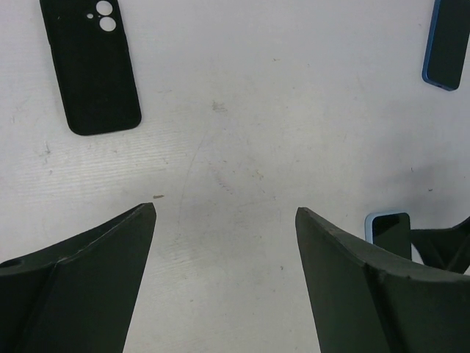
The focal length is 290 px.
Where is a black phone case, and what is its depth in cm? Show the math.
Position in the image: (92, 65)
Opposite edges: (56, 71), (128, 54)
Size in pixels = sqrt((128 - 56)^2 + (71 - 54)^2) = 74 px
Actual size ≈ 7.8 cm
Distance from the camera = focal length * actual size / size in pixels = 290 * 7.8 / 74 = 30.6 cm
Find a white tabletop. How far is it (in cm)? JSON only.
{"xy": [294, 111], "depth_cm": 38.4}
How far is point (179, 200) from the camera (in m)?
0.343
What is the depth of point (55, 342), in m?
0.074
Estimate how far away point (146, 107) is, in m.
0.331
